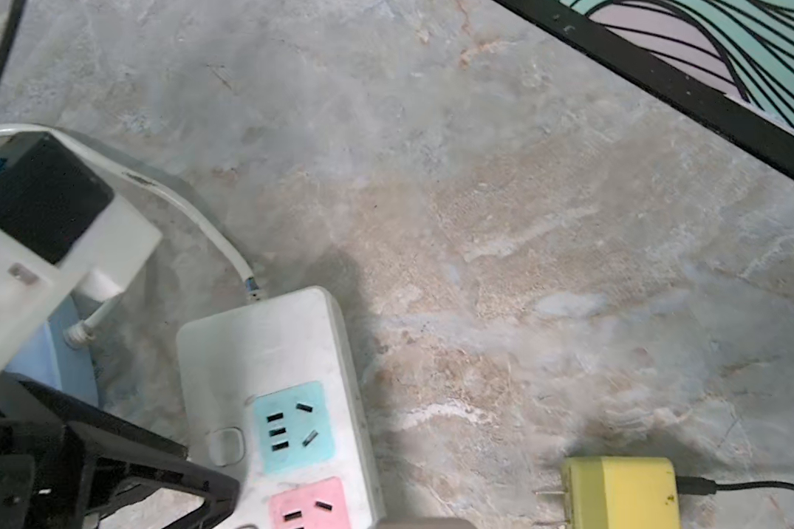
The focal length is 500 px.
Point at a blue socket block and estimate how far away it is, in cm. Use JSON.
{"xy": [289, 417], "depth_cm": 22.9}
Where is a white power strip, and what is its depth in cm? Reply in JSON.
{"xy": [264, 359], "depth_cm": 23.5}
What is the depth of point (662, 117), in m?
0.29
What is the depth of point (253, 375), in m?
0.23
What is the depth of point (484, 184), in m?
0.29
